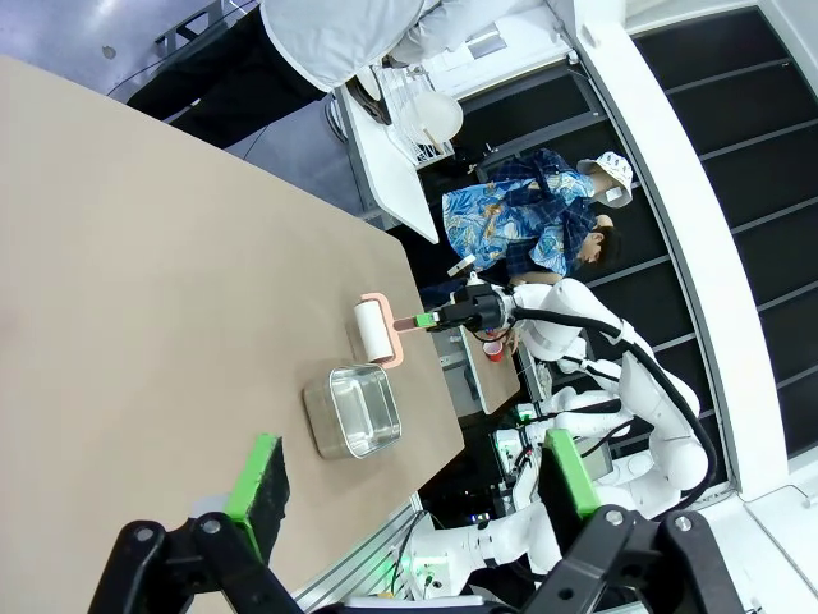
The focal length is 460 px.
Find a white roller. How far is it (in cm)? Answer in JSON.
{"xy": [367, 312], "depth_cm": 77.4}
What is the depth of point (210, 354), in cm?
48.2
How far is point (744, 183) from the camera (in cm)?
342.2
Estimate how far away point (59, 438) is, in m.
0.282
